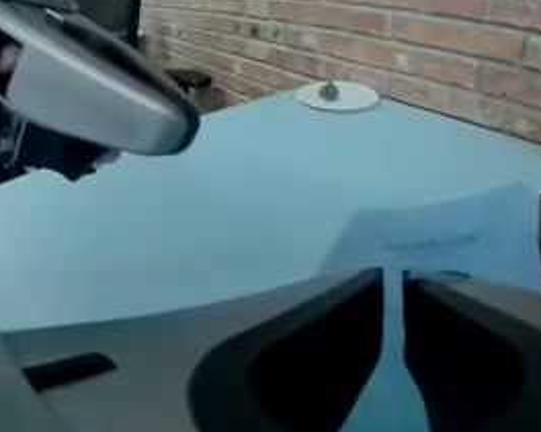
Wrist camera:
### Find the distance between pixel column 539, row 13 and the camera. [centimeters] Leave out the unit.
25.3

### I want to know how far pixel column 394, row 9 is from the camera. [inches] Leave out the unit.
17.0

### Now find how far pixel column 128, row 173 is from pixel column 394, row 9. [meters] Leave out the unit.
0.490

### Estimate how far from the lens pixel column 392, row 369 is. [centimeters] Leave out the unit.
18.3

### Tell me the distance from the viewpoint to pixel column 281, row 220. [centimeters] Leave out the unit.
30.5

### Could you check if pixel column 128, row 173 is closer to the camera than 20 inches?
Yes.

